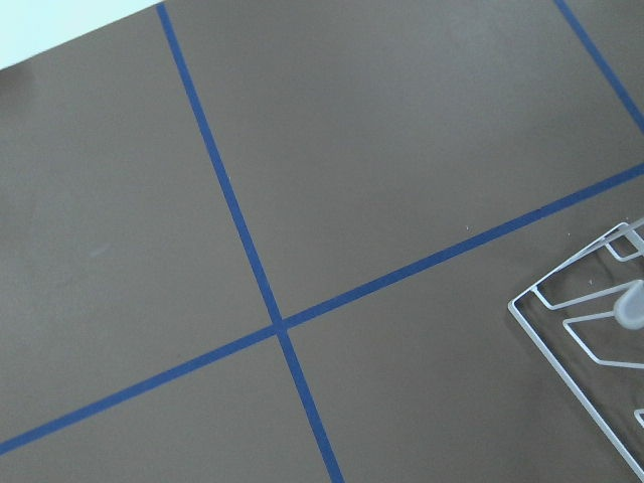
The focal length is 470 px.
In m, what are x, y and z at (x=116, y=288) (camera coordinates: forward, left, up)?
(0.477, 0.210, -0.046)

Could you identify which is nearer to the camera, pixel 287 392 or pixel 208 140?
pixel 287 392

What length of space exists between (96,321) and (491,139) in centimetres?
44.5

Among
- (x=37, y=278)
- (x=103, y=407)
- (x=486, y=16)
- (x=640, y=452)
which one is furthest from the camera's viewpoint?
(x=486, y=16)

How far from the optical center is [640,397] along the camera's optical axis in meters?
0.400

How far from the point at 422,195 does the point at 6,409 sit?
0.460 meters

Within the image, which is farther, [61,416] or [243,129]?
[243,129]

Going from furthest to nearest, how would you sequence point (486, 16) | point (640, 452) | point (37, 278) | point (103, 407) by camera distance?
point (486, 16) → point (37, 278) → point (103, 407) → point (640, 452)

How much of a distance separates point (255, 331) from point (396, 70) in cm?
32.3

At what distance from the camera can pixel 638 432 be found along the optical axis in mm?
392

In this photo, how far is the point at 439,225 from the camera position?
1.526ft

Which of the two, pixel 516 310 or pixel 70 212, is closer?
pixel 516 310

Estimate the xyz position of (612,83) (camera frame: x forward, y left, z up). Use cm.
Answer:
(49.3, -30.8, 17.0)

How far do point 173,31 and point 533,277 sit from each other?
493 mm

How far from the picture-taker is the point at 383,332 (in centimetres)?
43.9

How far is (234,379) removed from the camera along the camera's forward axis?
1.441 ft

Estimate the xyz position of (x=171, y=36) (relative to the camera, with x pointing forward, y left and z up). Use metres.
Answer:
(0.564, 0.182, 0.250)

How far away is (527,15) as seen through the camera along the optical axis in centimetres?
52.7

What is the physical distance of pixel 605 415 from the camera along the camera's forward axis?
399 mm

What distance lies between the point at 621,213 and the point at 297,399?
0.358 m

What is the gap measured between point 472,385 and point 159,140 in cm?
41.3

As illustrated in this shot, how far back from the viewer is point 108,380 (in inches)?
17.72

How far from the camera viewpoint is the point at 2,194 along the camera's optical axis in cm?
52.2
